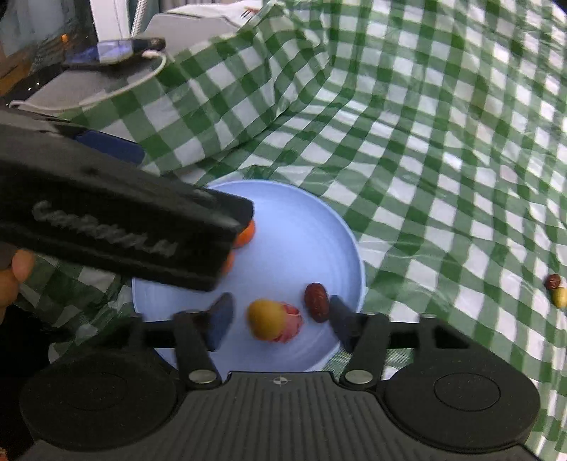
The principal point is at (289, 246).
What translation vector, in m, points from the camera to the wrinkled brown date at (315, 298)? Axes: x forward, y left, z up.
(0.208, -0.028, -0.049)
